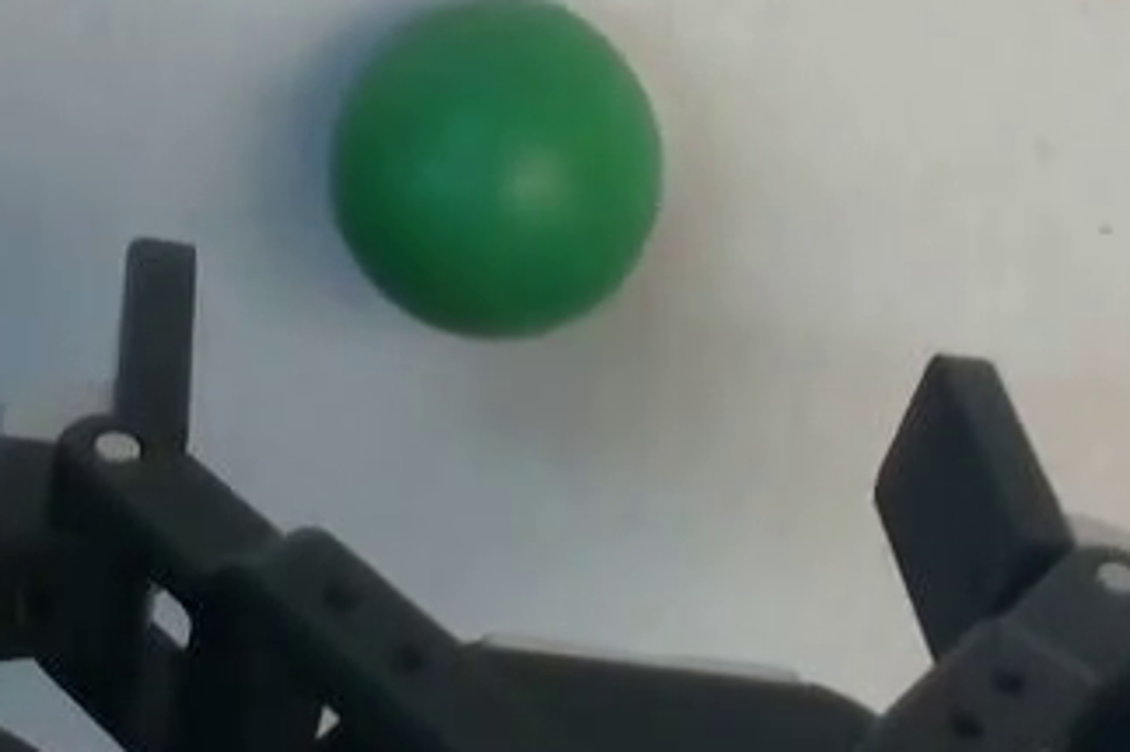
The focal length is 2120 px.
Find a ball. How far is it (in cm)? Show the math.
Position in the image: (498, 159)
Opposite edges: (376, 47), (618, 289)
Apparent size = √((618 - 376)² + (289 - 47)²) = 342 px
Real size ≈ 4.4 cm
Depth = focal length · real size / apparent size = 2120 · 4.4 / 342 = 27.3 cm
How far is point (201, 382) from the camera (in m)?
0.329
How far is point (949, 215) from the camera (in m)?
0.301
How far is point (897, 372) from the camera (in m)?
0.318
